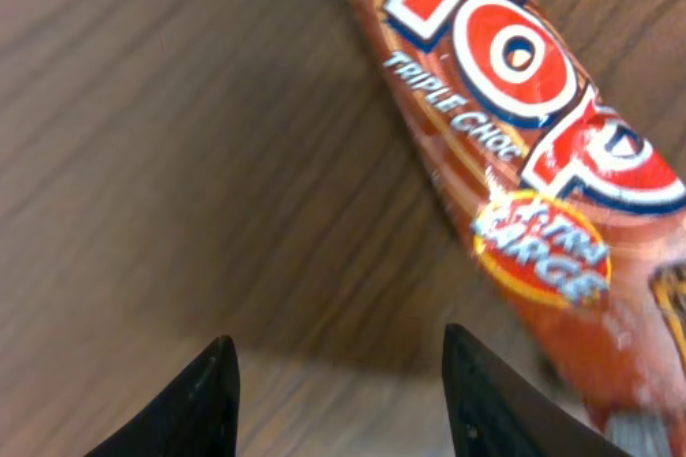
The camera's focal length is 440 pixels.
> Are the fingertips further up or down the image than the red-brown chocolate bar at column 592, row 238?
Down
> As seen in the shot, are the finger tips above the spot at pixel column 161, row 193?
No
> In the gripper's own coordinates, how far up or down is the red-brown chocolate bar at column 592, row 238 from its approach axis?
Up by 2.6 centimetres
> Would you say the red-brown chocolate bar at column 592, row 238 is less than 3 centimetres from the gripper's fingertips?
No
